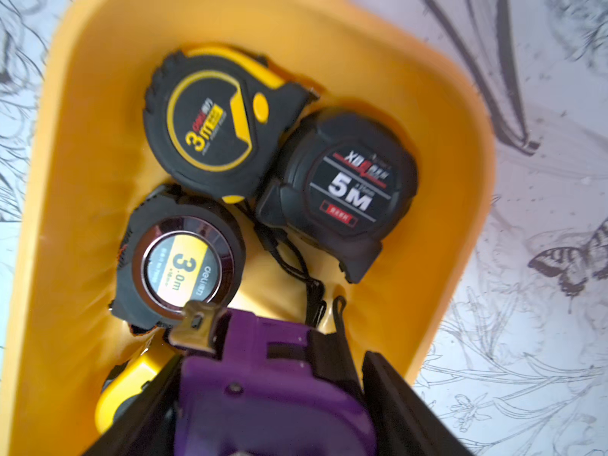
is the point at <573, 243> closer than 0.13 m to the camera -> no
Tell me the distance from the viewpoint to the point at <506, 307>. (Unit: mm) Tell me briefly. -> The estimated depth of the point at <506, 307> from the camera is 222 mm.
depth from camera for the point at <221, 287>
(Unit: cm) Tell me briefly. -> The point at <221, 287> has a depth from the camera of 12.3 cm.
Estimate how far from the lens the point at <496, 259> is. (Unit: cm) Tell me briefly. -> From the viewpoint of this photo, the point at <496, 259> is 20.9 cm away.
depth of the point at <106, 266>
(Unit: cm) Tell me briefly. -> The point at <106, 266> sits 12.3 cm from the camera.
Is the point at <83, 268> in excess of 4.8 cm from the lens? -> yes
